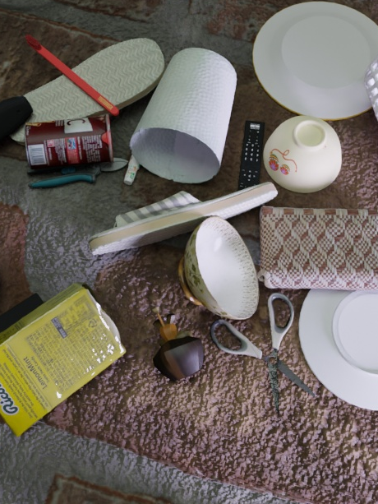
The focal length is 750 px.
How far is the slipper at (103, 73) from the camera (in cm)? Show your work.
Edges: (28, 121), (162, 53)
Physical size parallel to the image plane ≈ 23.1 cm
Size in the image = √((162 − 28)² + (121 − 53)²) = 150 px
Distance = focal length × physical size / size in the image = 750 × 23.1 / 150 = 115.5 cm
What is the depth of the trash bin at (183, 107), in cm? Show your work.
Edges: (222, 56), (162, 178)
Physical size parallel to the image plane ≈ 19.9 cm
Size in the image = √((222 − 162)² + (178 − 56)²) = 136 px
Distance = focal length × physical size / size in the image = 750 × 19.9 / 136 = 109.7 cm
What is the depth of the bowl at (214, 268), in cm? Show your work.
Edges: (219, 217), (219, 316)
Physical size parallel to the image plane ≈ 13.4 cm
Size in the image = 316 − 217 = 99 px
Distance = focal length × physical size / size in the image = 750 × 13.4 / 99 = 101.5 cm
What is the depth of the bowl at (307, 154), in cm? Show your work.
Edges: (262, 154), (342, 154)
Physical size parallel to the image plane ≈ 11.7 cm
Size in the image = 342 − 262 = 80 px
Distance = focal length × physical size / size in the image = 750 × 11.7 / 80 = 109.7 cm
